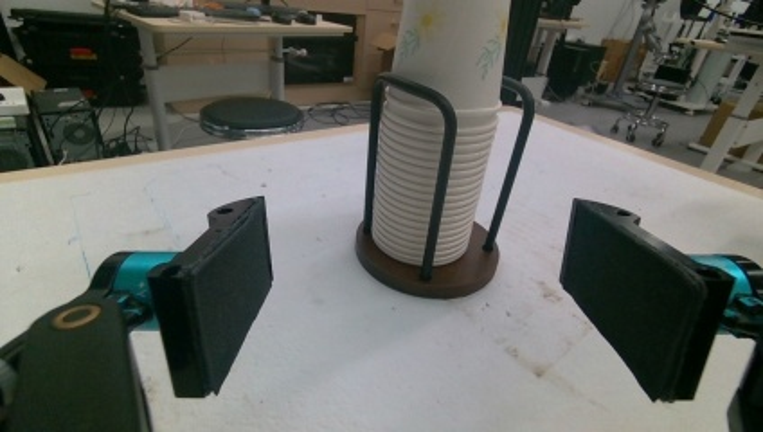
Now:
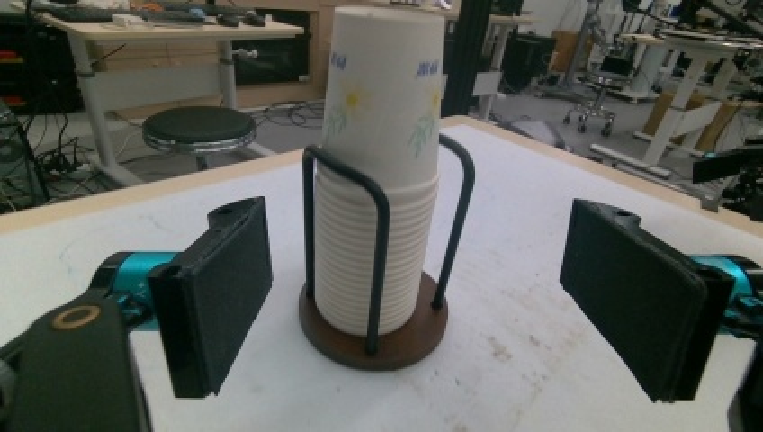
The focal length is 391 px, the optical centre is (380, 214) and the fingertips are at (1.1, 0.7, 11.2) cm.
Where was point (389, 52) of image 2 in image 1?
out of view
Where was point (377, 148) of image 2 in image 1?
[447, 67]
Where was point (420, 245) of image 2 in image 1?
[479, 175]
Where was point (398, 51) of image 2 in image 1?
out of view
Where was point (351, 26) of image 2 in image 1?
out of view
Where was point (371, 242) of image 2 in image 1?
[435, 164]
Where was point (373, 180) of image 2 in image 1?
[443, 96]
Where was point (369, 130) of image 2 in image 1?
[441, 49]
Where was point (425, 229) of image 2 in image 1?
[485, 160]
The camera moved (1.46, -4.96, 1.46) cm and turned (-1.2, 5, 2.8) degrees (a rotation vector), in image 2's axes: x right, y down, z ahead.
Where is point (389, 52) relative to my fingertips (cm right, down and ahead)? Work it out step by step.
Match in image 1: out of view, so can't triangulate
Depth ≈ 16.8 cm
Right of the camera = (x - centre x) · depth / focal length = (389 - 380) · 16.8 / 391 = 0.4 cm
Down from the camera = (y - centre y) · depth / focal length = (52 - 214) · 16.8 / 391 = -7.0 cm
Offset = (right, down, depth) - fingertips = (0.4, -7.0, 16.8) - (1.1, 0.7, 11.2) = (-0.7, -7.7, 5.6) cm
Is that point where the fingertips would close? no
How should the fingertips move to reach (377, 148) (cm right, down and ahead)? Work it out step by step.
Match in image 1: (447, 67)
Lens distortion: small
Corrected for the turn = (447, 67) rotated by (1.2, -5, -2.8) degrees = (405, 57)
Shift in y = 57 - 148 = -91 px
Pixels from centre = 57 - 214 = -157 px
Depth = (focal length · move down - pixels from centre · move ahead) / shift = (391 · (-4.96) - (-157) · 1.46) / (-91) = (-1939.36 - (-229.22)) / (-91) = -1710.14 / (-91) = 18.8 cm
Right of the camera = (x - centre x) · depth / focal length = (377 - 380) · 18.8 / 391 = -0.1 cm
Down from the camera = (y - centre y) · depth / focal length = (148 - 214) · 18.8 / 391 = -3.2 cm
Offset = (right, down, depth) - fingertips = (-0.1, -3.2, 18.8) - (1.1, 0.7, 11.2) = (-1.2, -3.9, 7.6) cm
Is that point where the fingertips would close? no
